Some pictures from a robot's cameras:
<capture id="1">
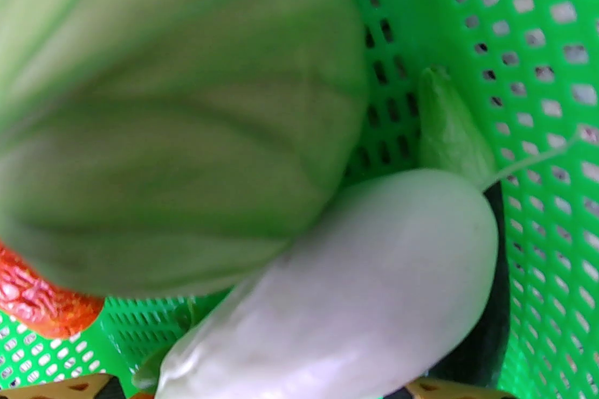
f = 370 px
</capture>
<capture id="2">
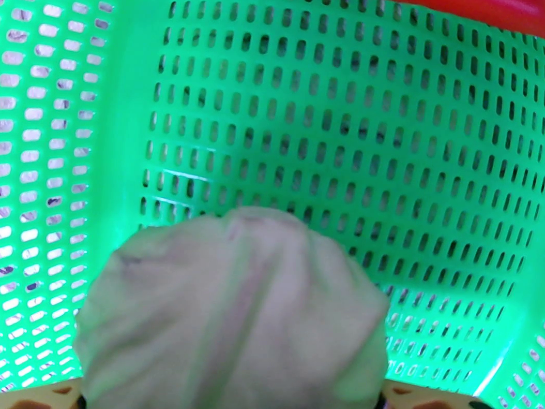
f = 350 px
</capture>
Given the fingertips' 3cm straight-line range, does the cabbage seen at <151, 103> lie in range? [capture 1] No.
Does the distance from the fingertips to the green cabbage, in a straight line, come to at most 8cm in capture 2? Yes.
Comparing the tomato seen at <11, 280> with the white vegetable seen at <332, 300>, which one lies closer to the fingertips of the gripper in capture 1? The white vegetable.
